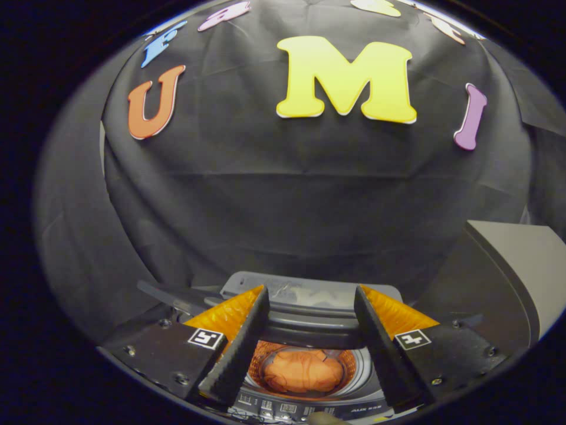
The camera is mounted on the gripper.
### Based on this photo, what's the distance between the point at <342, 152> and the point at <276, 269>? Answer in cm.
About 51.5 centimeters, straight-line.

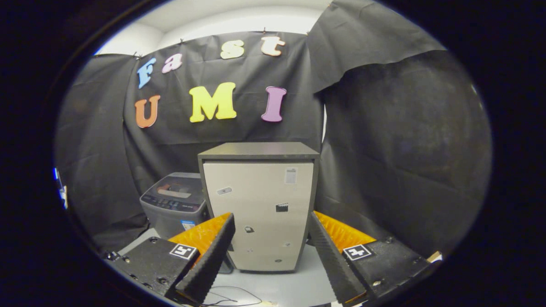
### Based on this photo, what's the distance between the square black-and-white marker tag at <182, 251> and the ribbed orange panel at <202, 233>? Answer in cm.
About 3.9 centimeters, straight-line.

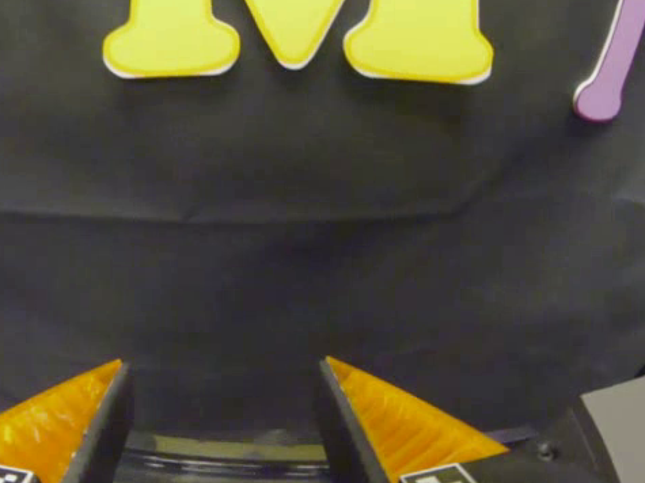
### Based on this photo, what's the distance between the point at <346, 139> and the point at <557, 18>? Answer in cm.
About 29.7 centimeters, straight-line.

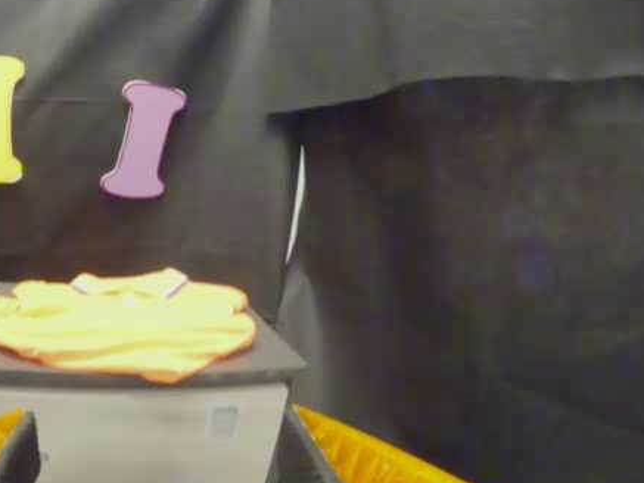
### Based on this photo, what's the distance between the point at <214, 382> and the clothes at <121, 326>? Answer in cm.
About 11.7 centimeters, straight-line.

